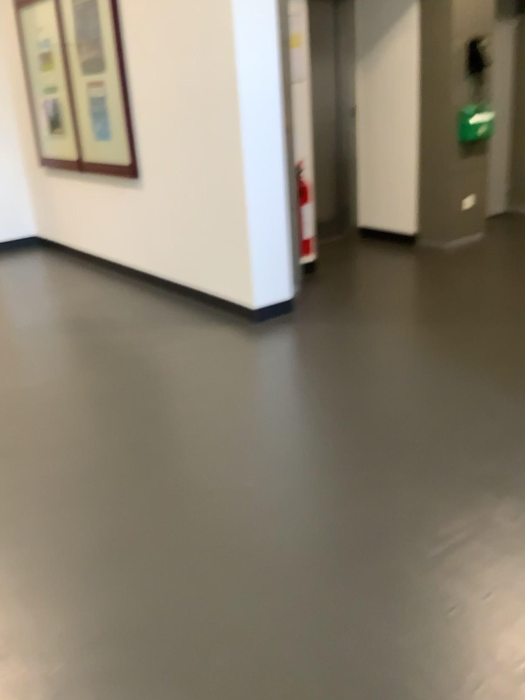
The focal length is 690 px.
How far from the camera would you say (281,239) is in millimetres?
4358

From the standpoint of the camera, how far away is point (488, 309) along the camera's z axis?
14.1ft

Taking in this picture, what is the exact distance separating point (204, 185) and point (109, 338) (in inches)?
43.5

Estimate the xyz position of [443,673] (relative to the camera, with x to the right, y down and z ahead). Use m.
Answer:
(0.44, 0.79, 1.70)

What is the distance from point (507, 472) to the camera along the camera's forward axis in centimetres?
253

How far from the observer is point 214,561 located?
2.15 metres

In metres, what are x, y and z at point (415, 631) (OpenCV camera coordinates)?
(0.40, 0.74, 1.83)

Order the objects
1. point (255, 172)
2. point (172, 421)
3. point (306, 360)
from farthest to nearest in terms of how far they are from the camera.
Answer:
point (255, 172)
point (306, 360)
point (172, 421)

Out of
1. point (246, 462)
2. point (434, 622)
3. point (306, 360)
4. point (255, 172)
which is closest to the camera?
point (434, 622)

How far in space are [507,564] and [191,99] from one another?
316cm

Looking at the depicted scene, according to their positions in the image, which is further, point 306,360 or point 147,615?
point 306,360

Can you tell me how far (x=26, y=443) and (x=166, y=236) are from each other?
7.22 feet

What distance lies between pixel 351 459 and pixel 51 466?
46.9 inches

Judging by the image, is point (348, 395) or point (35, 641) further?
point (348, 395)

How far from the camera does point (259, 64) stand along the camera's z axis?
3.80 meters

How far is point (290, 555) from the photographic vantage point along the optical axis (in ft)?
7.09

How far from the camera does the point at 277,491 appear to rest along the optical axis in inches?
98.3

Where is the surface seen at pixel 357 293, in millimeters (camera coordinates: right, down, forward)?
(656, -387, 4737)

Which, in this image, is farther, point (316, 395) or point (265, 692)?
point (316, 395)

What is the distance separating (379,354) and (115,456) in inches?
61.7

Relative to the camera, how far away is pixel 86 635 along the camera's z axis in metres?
1.88

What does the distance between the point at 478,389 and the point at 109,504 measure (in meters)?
1.77

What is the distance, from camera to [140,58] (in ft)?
14.5
